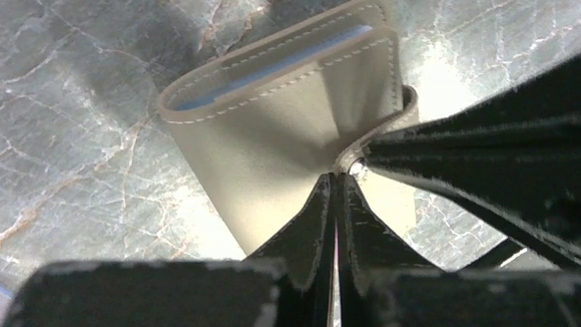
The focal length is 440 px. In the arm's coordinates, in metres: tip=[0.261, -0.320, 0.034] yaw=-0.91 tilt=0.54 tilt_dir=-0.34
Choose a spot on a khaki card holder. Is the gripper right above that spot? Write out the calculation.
Khaki card holder: pixel (286, 113)
Going straight down, the gripper lands at: (307, 144)
Error right in the image ~ -0.013 m
Error up in the image ~ 0.027 m
Image right, in the arm's axes = (cos(yaw), sin(yaw)) = (cos(-0.91), sin(-0.91)) = (0.614, -0.790)
Image up, in the arm's axes = (-sin(yaw), cos(yaw)) = (0.790, 0.614)
Move = error right * image right + error up * image up = -0.013 * (0.614, -0.790) + 0.027 * (0.790, 0.614) = (0.013, 0.027) m
Target = tip + move = (0.261, -0.320) + (0.013, 0.027) = (0.274, -0.293) m
Length of the move = sqrt(0.013**2 + 0.027**2) = 0.030 m
Lined up (within 0.02 m)? 0.030 >= 0.02, so no
